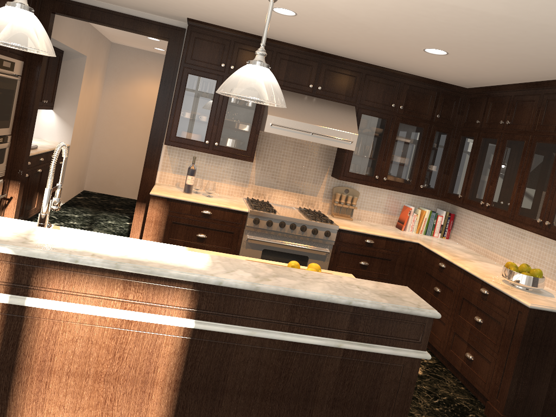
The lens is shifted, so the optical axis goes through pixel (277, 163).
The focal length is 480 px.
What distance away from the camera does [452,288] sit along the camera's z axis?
4238 millimetres

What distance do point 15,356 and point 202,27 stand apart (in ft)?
11.7

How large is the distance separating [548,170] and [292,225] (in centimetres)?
224

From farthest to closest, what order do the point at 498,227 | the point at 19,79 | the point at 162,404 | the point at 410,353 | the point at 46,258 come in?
the point at 498,227 > the point at 19,79 > the point at 410,353 > the point at 162,404 > the point at 46,258

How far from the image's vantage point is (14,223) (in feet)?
6.57

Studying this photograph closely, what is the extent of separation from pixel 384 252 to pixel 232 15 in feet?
9.05

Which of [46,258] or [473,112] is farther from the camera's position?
[473,112]

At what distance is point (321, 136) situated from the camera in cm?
468

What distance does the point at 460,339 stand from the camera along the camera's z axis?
400 centimetres

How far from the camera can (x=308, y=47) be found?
482cm

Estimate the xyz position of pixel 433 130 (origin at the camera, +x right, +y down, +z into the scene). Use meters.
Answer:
(1.68, -0.35, 5.19)

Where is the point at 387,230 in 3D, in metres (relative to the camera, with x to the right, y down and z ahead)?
(1.18, 0.73, 5.17)

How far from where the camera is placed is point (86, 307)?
180 cm

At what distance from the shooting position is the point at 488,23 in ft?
9.34

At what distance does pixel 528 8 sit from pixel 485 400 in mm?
2856

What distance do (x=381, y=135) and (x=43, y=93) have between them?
426cm

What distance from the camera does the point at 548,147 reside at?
3.87 m

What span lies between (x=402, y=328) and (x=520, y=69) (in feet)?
8.82

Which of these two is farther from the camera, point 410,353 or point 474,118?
point 474,118

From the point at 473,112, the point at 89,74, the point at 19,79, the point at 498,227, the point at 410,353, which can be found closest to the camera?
the point at 410,353

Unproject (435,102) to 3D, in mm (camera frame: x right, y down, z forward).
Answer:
(1700, -656, 5165)

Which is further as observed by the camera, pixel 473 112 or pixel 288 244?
pixel 473 112

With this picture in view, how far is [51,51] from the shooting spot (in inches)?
76.2
